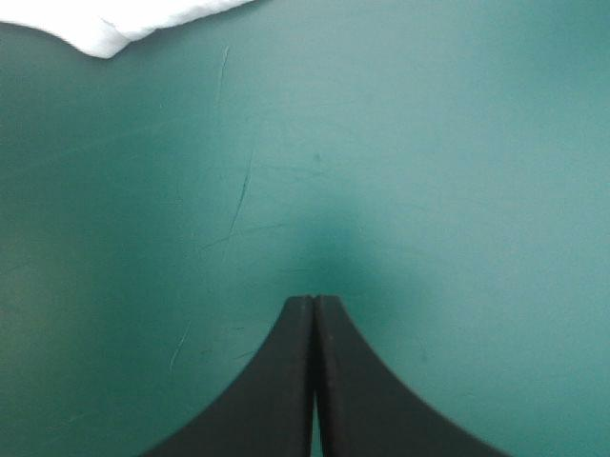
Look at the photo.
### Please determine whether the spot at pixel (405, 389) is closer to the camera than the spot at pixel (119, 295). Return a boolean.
True

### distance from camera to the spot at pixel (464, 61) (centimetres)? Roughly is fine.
Roughly 22 cm

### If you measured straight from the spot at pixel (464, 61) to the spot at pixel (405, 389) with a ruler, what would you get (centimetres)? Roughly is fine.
Roughly 18 cm

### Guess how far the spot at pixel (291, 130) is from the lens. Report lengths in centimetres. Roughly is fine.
Roughly 22 cm

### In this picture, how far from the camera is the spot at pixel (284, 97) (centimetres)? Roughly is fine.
Roughly 22 cm

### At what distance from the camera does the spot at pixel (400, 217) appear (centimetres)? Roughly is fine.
Roughly 22 cm

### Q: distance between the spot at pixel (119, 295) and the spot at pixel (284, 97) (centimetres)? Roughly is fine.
Roughly 12 cm

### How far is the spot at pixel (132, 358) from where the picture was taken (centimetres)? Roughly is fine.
Roughly 22 cm

